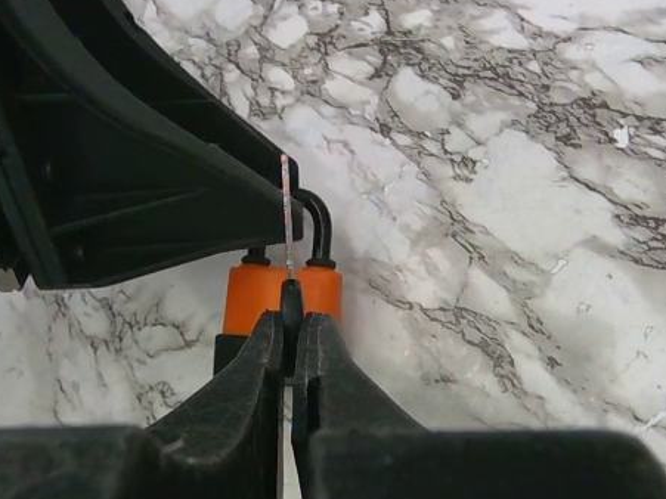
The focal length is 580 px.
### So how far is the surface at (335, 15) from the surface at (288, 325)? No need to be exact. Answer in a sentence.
Measured in 3D, the distance from the surface at (335, 15) to the surface at (288, 325) is 21 centimetres.

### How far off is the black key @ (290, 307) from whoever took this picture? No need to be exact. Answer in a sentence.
The distance from the camera to the black key @ (290, 307) is 14 centimetres.

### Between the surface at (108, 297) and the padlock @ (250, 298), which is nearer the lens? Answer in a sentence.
The padlock @ (250, 298) and the surface at (108, 297) differ in depth, and the closer of them is the padlock @ (250, 298).

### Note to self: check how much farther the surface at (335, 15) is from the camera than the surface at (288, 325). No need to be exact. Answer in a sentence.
Subtracting the depth of the surface at (288, 325) from that of the surface at (335, 15) gives 16 centimetres.

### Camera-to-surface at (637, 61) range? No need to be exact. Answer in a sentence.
The distance from the camera to the surface at (637, 61) is 23 centimetres.

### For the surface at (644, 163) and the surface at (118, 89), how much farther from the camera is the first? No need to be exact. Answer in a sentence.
Along the optical axis, the surface at (644, 163) is offset behind the surface at (118, 89) by 5 centimetres.

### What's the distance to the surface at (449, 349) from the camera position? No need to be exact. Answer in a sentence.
The camera is separated from the surface at (449, 349) by 21 centimetres.

